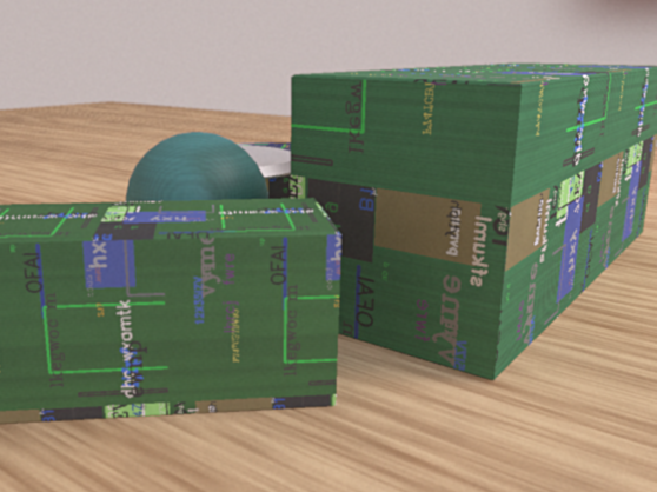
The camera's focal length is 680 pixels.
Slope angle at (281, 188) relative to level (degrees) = 90
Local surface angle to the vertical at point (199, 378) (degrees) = 0
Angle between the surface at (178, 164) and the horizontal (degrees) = 48
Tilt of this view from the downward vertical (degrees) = 73
